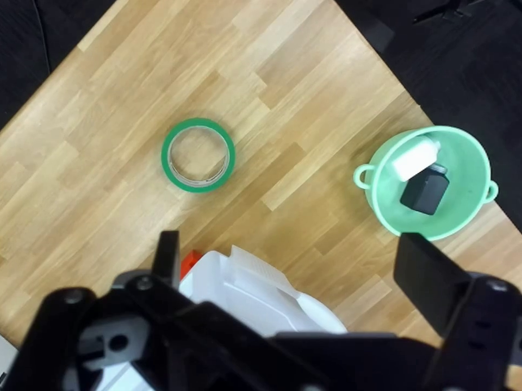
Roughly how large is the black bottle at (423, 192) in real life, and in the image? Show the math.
Physical size ≈ 6.6 cm
Edges: (415, 210), (436, 166)
Size in the image = sqrt((436 - 415)^2 + (210 - 166)^2) = 49 px
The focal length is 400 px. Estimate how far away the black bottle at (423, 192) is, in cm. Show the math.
Distance from the camera = focal length * physical size / size in the image = 400 * 6.6 / 49 = 53.9 cm
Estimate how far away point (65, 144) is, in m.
0.54
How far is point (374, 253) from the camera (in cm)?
60.8
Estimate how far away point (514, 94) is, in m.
1.35
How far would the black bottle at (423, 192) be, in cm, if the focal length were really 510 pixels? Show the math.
Distance from the camera = focal length * physical size / size in the image = 510 * 6.6 / 49 = 68.7 cm
